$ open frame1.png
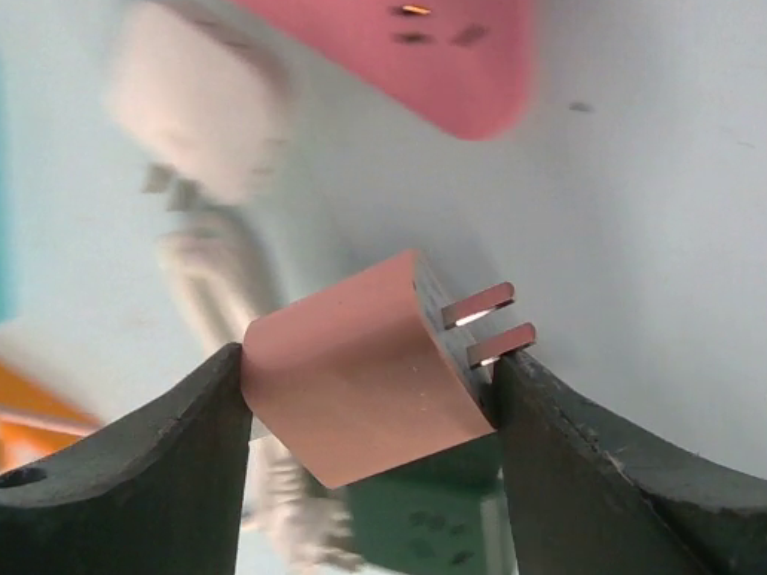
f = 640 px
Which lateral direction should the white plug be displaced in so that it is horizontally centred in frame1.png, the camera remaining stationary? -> Right
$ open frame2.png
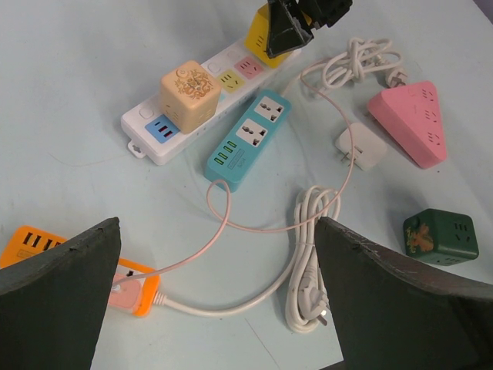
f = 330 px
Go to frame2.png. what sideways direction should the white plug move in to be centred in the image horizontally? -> Left
